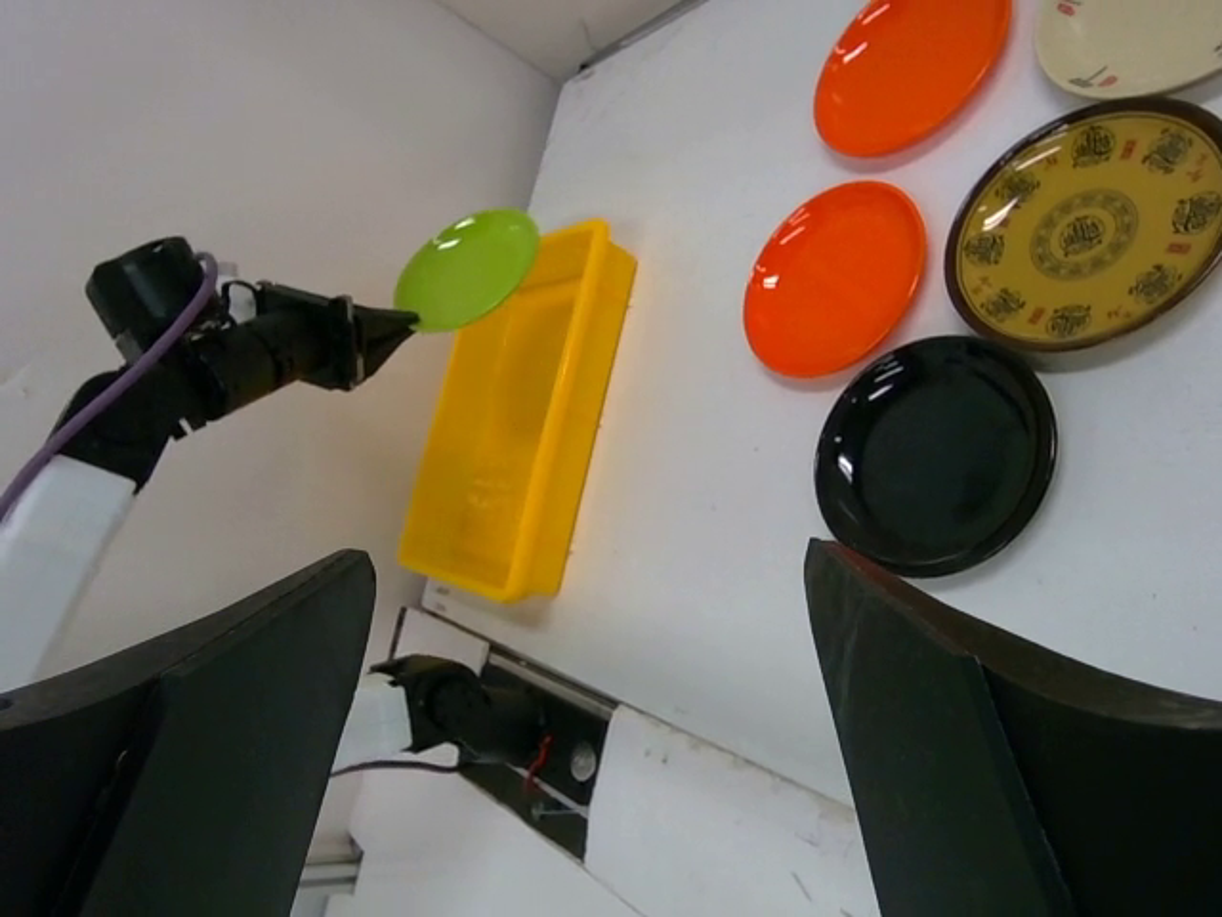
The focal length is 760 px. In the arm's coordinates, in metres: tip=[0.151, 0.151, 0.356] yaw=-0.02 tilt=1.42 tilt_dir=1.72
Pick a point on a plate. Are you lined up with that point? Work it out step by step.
Plate: at (1089, 230)
Spot straight below the gripper: (1137, 716)
Error right in the image ≈ 0.054 m (measured parallel to the ground, though from here the point appears left of the landing spot)
Error up in the image ≈ 0.256 m
Image right, in the arm's axes = (cos(yaw), sin(yaw)) = (cos(-0.02), sin(-0.02)) = (1.000, -0.020)
Image up, in the arm's axes = (-sin(yaw), cos(yaw)) = (0.020, 1.000)
Move = error right * image right + error up * image up = 0.054 * (1.000, -0.020) + 0.256 * (0.020, 1.000) = (0.059, 0.255) m
Goal = tip + move = (0.151, 0.151) + (0.059, 0.255) = (0.210, 0.406) m
Length of the move = sqrt(0.059^2 + 0.255^2) = 0.262 m
Lined up (within 0.02 m)? 0.262 >= 0.02, so no
